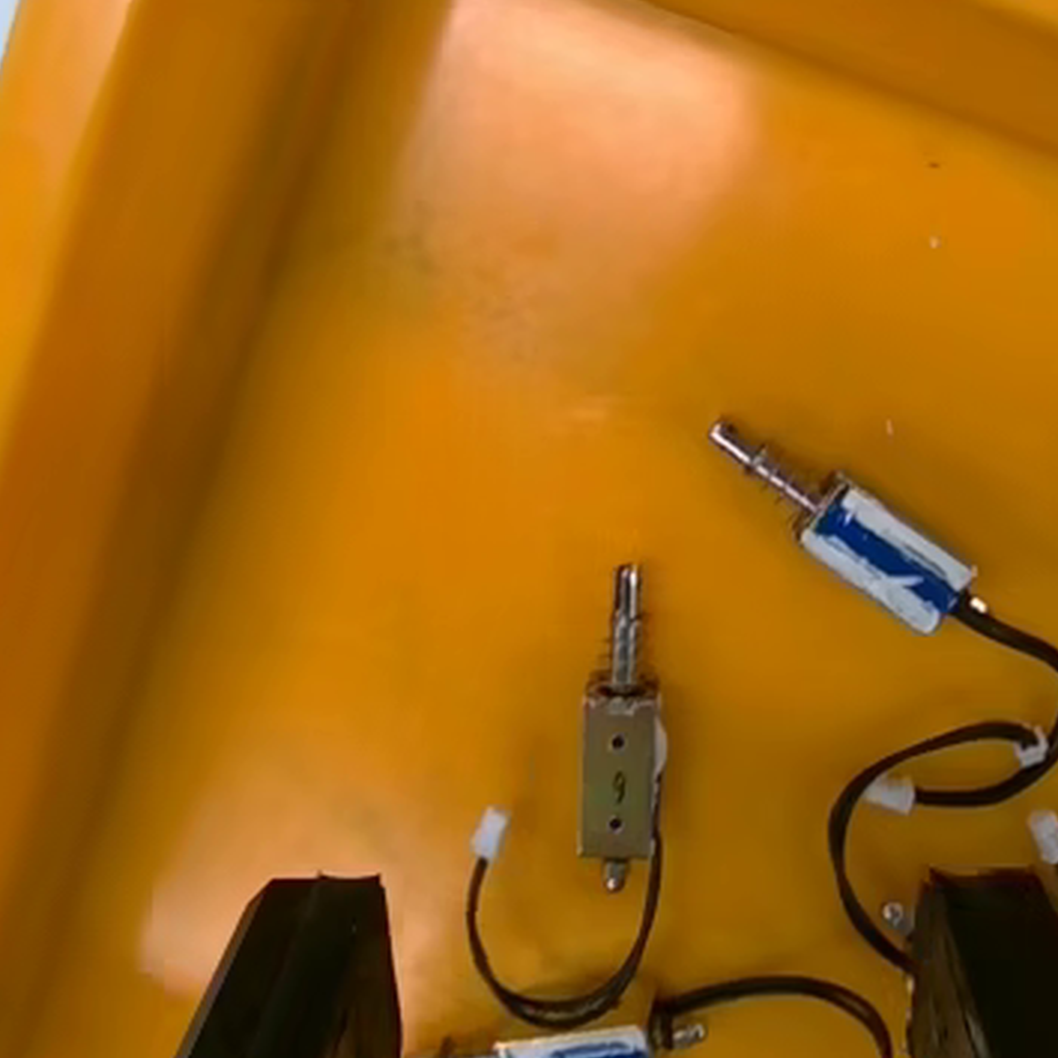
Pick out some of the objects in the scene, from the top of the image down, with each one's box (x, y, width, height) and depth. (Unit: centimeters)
1. small metal solenoid: [708, 418, 266, 216], 20.9 cm
2. small metal solenoid: [580, 565, 83, 326], 21.5 cm

